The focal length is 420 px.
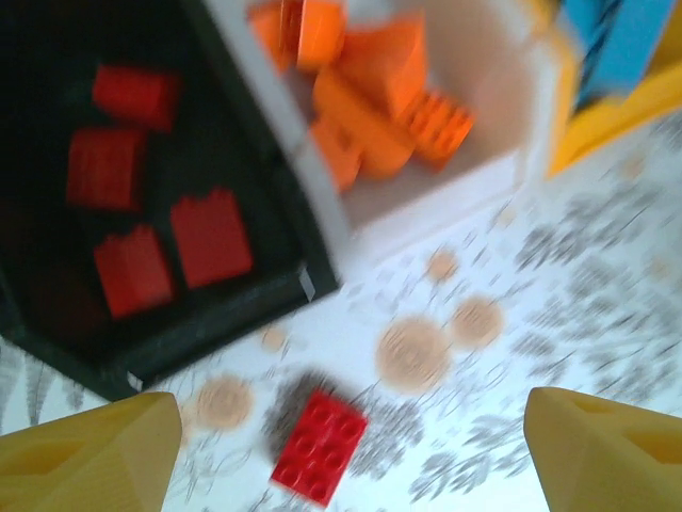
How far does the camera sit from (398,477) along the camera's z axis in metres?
0.23

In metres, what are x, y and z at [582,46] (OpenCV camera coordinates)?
(0.110, -0.097, 0.190)

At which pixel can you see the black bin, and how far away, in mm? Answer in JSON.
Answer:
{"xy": [214, 331], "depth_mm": 190}

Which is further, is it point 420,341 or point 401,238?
point 420,341

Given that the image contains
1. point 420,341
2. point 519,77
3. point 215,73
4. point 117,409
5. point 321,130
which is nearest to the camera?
point 117,409

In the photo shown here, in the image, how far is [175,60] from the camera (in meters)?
0.24

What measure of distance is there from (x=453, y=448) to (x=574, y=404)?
169mm

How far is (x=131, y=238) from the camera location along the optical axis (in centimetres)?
21.0

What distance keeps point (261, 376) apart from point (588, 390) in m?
0.19

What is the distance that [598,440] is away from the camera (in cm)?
6.8

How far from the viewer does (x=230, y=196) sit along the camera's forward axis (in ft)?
0.66

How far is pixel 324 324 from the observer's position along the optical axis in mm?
232

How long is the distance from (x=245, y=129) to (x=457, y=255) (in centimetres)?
14.1

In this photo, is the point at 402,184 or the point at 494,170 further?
the point at 402,184

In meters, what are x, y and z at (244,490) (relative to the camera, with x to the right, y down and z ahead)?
(-0.053, 0.124, 0.218)

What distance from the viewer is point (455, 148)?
22.6 centimetres

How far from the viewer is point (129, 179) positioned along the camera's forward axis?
0.695 ft

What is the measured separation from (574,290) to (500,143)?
10.0 centimetres
